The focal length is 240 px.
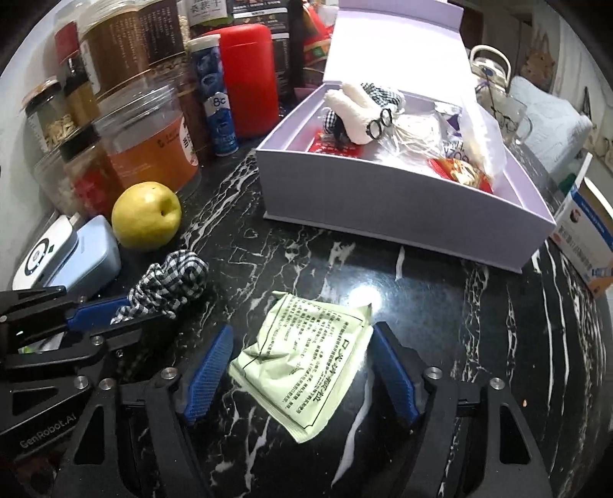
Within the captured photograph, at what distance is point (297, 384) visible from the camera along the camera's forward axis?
9.9 cm

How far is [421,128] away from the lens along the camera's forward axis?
0.684ft

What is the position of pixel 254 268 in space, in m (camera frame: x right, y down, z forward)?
(-0.031, 0.005, 0.152)

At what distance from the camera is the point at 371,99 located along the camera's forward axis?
0.179 metres

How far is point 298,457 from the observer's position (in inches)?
3.36

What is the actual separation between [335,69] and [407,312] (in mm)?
319

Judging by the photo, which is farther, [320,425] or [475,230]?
[475,230]

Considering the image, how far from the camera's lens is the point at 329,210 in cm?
15.5

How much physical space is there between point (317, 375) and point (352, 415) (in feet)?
0.095

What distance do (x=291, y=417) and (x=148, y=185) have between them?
0.170m

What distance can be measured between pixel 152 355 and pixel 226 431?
0.210 feet

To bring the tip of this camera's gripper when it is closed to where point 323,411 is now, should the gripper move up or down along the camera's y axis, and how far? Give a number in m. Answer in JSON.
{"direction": "down", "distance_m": 0.032}

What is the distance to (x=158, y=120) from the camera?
13.6cm

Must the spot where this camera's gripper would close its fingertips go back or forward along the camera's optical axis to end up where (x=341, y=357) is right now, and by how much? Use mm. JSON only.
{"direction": "back", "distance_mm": 22}

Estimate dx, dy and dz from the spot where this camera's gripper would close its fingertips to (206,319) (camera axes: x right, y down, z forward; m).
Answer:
(-0.059, -0.001, 0.002)

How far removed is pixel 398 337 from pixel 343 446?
0.066 m

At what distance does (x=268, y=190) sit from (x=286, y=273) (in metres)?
0.058

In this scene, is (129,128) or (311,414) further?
(129,128)

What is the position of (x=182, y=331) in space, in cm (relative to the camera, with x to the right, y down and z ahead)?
(-7.3, 4.3, 12.7)

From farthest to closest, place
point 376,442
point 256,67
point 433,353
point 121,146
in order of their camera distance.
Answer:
1. point 256,67
2. point 121,146
3. point 433,353
4. point 376,442

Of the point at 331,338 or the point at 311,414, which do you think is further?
the point at 331,338

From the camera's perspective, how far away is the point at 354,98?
0.578 feet

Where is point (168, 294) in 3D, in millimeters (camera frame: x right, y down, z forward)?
(-73, 18, 114)

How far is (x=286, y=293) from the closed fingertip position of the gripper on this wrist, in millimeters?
22

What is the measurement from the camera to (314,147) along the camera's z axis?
0.218 metres

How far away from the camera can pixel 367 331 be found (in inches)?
4.62

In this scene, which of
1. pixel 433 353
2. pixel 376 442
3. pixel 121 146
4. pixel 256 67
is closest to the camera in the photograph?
pixel 376 442
